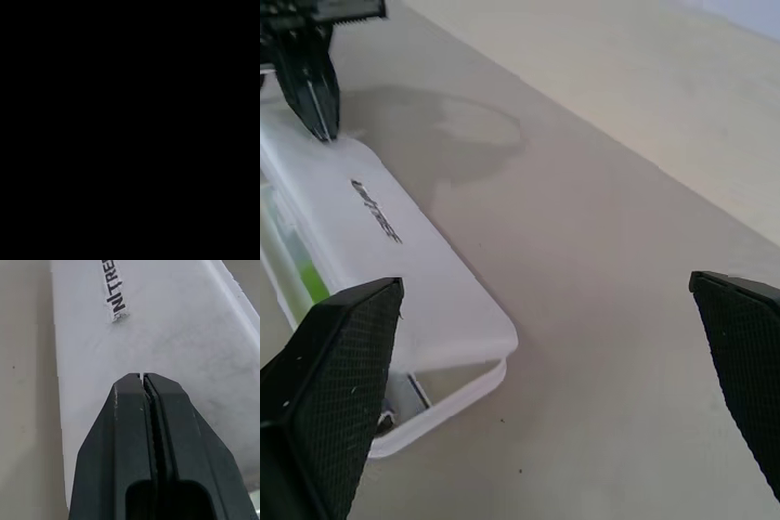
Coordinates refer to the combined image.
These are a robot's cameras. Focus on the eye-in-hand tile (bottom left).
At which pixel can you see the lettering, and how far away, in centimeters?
(116, 294), 13.5 centimeters

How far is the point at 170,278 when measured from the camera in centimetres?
11.8

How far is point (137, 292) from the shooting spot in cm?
12.6

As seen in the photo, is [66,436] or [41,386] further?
[41,386]

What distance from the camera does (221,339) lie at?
0.096m

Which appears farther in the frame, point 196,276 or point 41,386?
point 41,386

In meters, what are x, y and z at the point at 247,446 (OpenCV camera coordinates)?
(0.029, 0.014, 0.083)

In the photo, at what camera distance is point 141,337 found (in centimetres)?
11.7

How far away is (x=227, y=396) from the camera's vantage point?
0.089 m

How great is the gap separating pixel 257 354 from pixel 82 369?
71 millimetres

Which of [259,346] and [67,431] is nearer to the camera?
[259,346]

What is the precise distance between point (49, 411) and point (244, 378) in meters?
0.104

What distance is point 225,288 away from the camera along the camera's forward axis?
10.2cm

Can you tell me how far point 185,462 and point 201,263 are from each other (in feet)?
0.251

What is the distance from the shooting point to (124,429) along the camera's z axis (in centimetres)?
6.9

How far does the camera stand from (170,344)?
107 mm

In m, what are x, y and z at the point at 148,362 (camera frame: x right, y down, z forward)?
(0.006, -0.010, 0.111)

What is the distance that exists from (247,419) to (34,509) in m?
0.096
